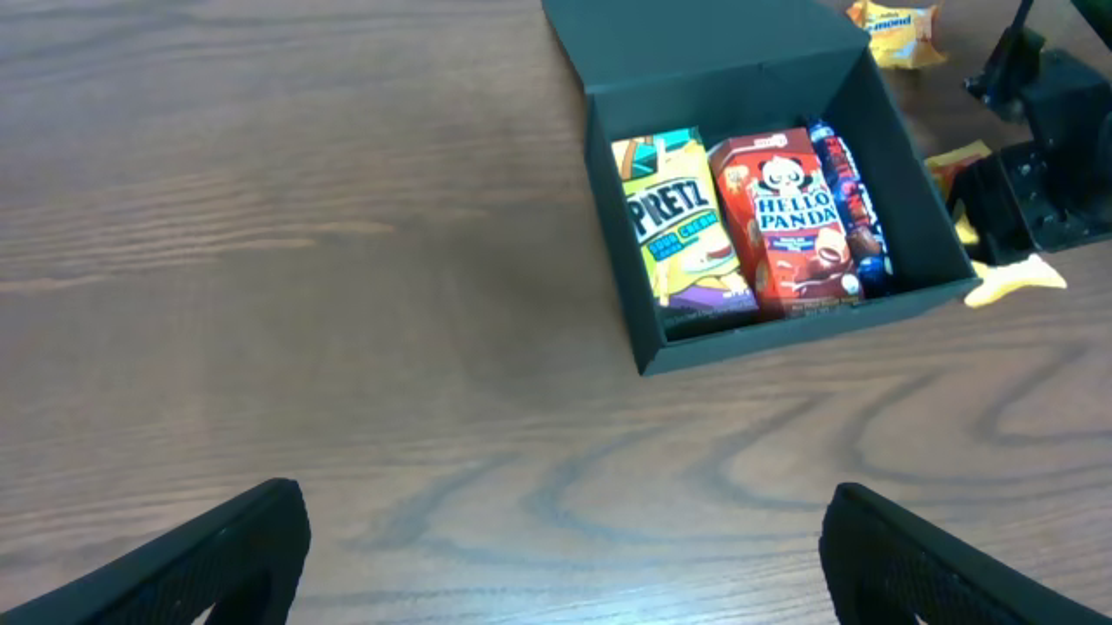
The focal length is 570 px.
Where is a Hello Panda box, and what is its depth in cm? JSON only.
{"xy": [767, 165], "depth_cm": 38.7}
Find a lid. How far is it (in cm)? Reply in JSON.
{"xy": [635, 40], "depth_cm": 40.9}
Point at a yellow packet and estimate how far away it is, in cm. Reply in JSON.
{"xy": [897, 26], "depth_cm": 44.7}
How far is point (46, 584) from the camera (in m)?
0.361
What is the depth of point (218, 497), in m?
0.375
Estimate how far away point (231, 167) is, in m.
0.450
